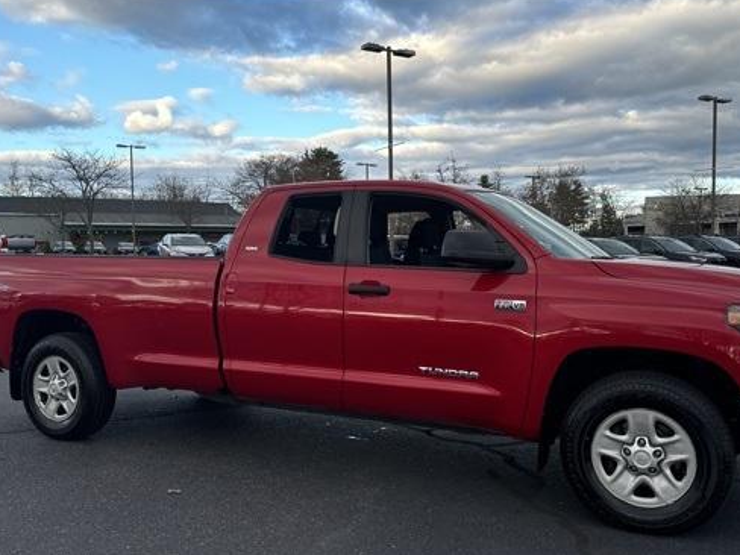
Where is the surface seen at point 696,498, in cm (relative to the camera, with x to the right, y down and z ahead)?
(165, 112, 354)

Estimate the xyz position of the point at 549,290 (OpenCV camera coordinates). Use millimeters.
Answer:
(975, 70, 3834)

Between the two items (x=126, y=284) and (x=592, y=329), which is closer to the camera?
(x=592, y=329)

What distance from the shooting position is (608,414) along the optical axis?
3.73 m

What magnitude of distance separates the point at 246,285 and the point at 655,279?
8.14 ft

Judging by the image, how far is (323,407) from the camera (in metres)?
4.49

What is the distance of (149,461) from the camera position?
194 inches

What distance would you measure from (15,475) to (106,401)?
2.72 ft

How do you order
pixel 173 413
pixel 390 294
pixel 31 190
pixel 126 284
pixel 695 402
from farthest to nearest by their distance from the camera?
pixel 31 190
pixel 173 413
pixel 126 284
pixel 390 294
pixel 695 402

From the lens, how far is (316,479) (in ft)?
14.8

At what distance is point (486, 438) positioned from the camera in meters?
5.41

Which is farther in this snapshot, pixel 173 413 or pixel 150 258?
pixel 173 413

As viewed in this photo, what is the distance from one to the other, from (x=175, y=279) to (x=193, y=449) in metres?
1.28

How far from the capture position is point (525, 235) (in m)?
4.08

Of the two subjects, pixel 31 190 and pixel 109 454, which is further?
pixel 31 190

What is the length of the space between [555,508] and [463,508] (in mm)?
530

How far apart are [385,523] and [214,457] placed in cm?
168

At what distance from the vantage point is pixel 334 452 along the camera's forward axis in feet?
16.7

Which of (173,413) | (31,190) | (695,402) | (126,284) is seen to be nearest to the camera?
(695,402)

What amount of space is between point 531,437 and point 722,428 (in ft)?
3.22

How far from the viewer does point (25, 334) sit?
5.63 m

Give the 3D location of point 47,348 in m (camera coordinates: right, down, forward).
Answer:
(-2.38, 0.52, 5.37)

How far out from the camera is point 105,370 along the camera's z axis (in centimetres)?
523
